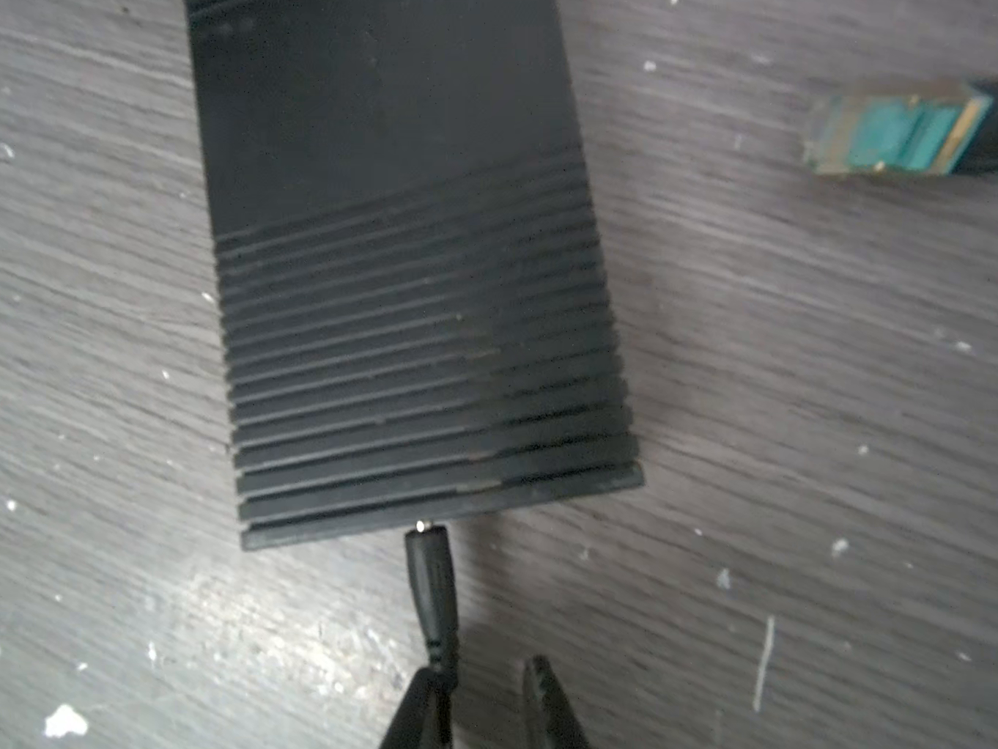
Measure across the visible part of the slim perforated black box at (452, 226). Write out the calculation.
Actual size ≈ 6.6 cm
Edge pixels: (216, 252), (593, 211)
Size in the image = √((593 - 216)² + (252 - 211)²) = 379 px
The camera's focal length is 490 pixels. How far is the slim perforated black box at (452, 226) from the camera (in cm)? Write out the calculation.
Distance = focal length × actual size / size in the image = 490 × 6.6 / 379 = 8.5 cm
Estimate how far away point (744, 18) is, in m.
0.101
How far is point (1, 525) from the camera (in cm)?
12.1
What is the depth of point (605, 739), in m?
0.097
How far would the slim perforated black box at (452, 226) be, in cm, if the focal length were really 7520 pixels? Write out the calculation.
Distance = focal length × actual size / size in the image = 7520 × 6.6 / 379 = 131.0 cm
